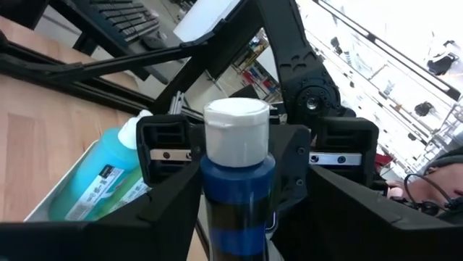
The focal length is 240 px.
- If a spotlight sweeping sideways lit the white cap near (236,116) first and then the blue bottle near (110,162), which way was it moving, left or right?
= left
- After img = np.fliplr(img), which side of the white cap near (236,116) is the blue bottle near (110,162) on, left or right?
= right
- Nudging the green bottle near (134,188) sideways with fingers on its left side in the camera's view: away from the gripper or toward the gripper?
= toward the gripper
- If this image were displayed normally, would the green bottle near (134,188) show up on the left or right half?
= left
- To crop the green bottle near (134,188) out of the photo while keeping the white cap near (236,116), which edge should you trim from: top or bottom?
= bottom
